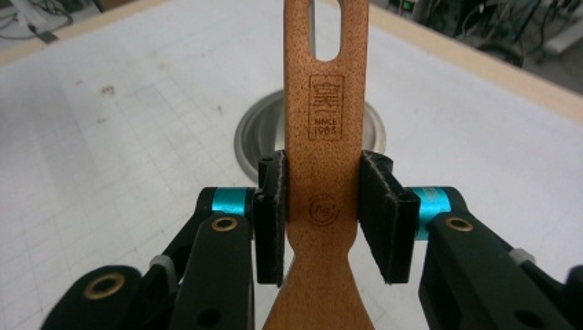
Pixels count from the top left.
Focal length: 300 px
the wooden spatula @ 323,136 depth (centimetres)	7.9
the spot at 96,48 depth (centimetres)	43.4
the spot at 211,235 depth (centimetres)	6.1
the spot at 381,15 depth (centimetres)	42.2
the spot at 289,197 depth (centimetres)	8.6
